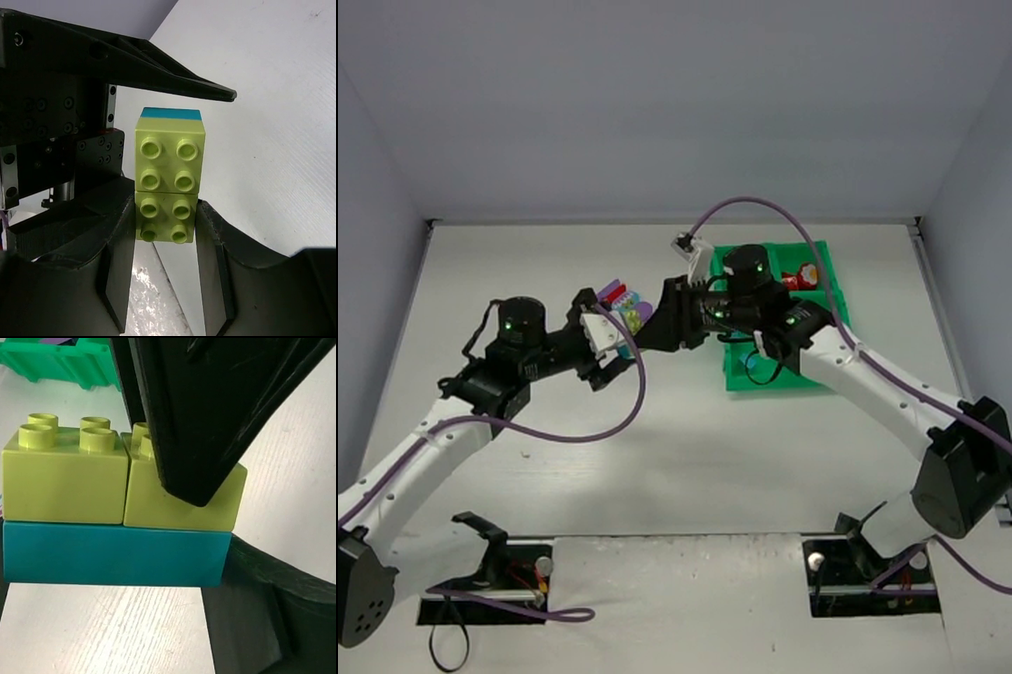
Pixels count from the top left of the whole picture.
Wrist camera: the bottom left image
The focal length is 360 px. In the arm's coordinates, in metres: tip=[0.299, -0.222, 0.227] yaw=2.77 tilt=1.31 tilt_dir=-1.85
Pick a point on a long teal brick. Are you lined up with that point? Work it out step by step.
Long teal brick: pixel (115, 553)
Spot straight below the gripper: (103, 524)
Gap right in the image ~ 0.020 m
Gap up in the image ~ -0.022 m
Image right, in the arm's axes = (cos(yaw), sin(yaw)) = (cos(2.77), sin(2.77)) = (-0.932, 0.363)
Image up, in the arm's axes = (-sin(yaw), cos(yaw)) = (-0.363, -0.932)
Move = gap right * image right + gap up * image up = 0.020 * (-0.932, 0.363) + (-0.022) * (-0.363, -0.932) = (-0.011, 0.028) m
Goal = tip + move = (0.299, -0.222) + (-0.011, 0.028) = (0.288, -0.194) m
Length of the move = sqrt((-0.011)**2 + 0.028**2) = 0.030 m
Lined up (within 0.02 m)? 0.030 >= 0.02, so no
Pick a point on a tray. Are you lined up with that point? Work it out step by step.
Tray: pixel (52, 363)
Spot straight below the gripper: (103, 524)
Gap right in the image ~ -0.131 m
Gap up in the image ~ 0.255 m
Image right, in the arm's axes = (cos(yaw), sin(yaw)) = (cos(2.77), sin(2.77)) = (-0.932, 0.363)
Image up, in the arm's axes = (-sin(yaw), cos(yaw)) = (-0.363, -0.932)
Move = gap right * image right + gap up * image up = -0.131 * (-0.932, 0.363) + 0.255 * (-0.363, -0.932) = (0.030, -0.285) m
Goal = tip + move = (0.299, -0.222) + (0.030, -0.285) = (0.329, -0.507) m
Length of the move = sqrt(0.030**2 + (-0.285)**2) = 0.287 m
Lined up (within 0.02 m)? 0.287 >= 0.02, so no
